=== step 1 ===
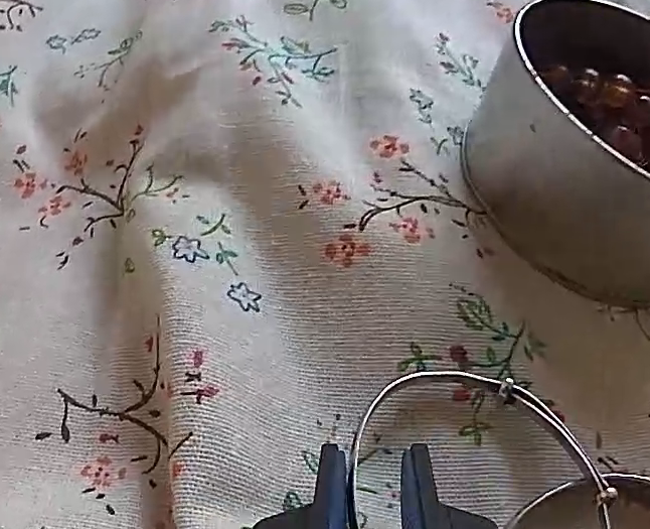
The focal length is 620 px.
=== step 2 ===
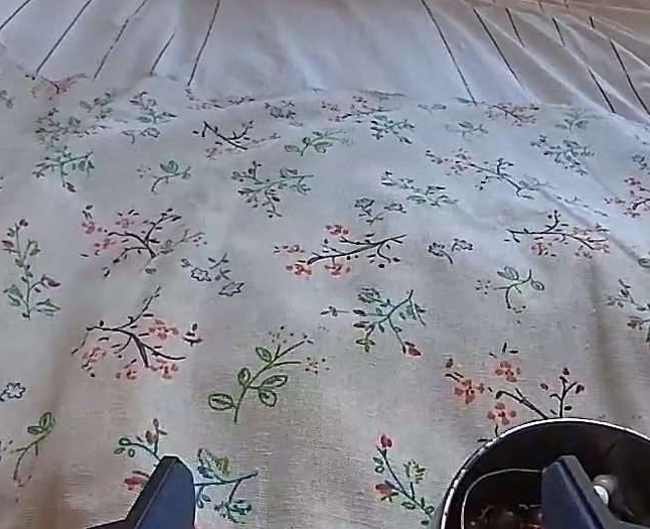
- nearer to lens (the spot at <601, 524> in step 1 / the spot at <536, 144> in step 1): the spot at <601, 524> in step 1
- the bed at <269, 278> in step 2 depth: 27.1 cm
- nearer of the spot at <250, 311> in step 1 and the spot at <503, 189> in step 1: the spot at <250, 311> in step 1
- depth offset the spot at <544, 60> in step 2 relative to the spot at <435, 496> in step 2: 38.5 cm
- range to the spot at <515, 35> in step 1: 16.4 cm
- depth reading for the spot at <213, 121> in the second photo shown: 41.5 cm
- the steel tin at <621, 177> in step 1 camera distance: 14.4 cm
